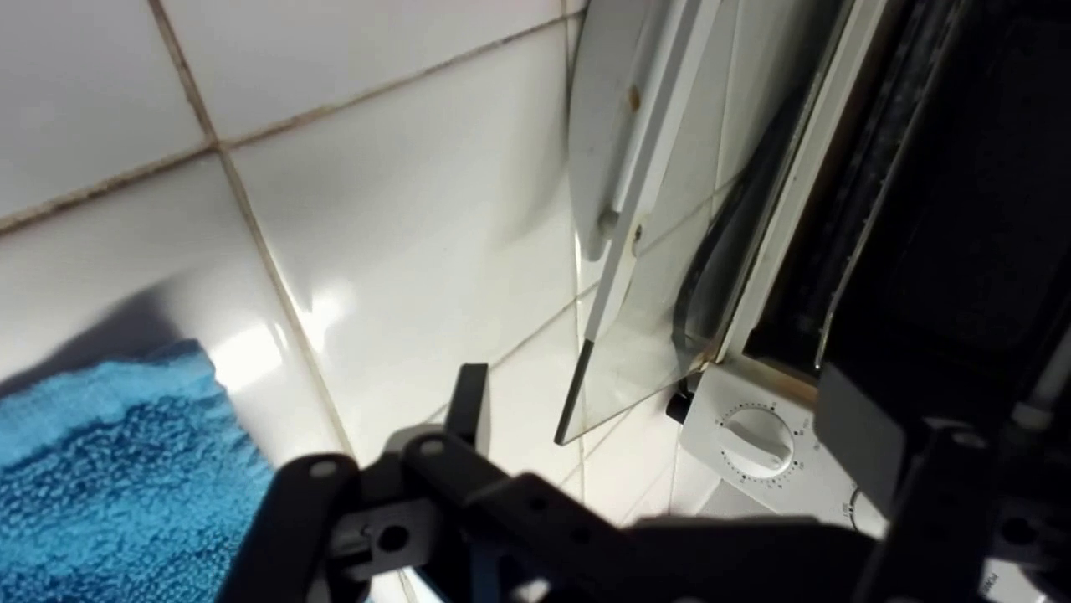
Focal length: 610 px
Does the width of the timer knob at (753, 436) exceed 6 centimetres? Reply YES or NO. NO
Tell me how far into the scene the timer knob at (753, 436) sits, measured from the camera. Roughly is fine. 35 centimetres
